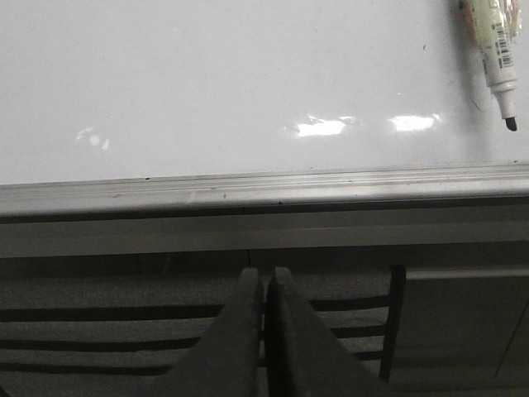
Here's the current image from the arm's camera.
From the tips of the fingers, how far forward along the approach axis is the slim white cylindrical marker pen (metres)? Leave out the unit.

0.127

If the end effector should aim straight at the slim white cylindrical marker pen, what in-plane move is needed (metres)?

right: 0.129 and up: 0.050

